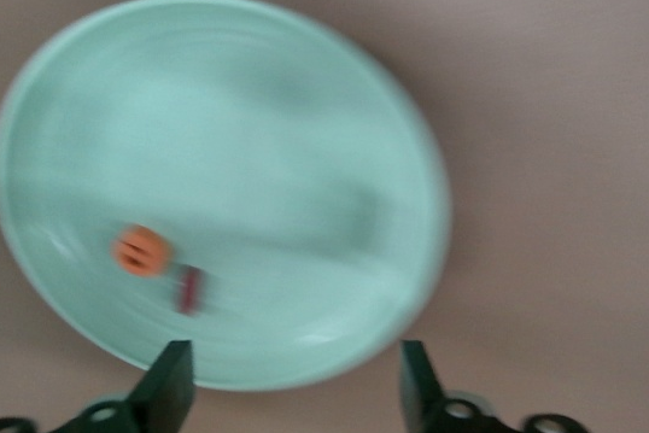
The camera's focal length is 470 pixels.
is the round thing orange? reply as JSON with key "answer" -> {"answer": "yes"}
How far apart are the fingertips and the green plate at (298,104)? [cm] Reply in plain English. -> approx 10.4 centimeters
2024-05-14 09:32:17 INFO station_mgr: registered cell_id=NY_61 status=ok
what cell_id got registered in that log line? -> NY_61
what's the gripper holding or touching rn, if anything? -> nothing, jaws are empty
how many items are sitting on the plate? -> There are two items on the plate.
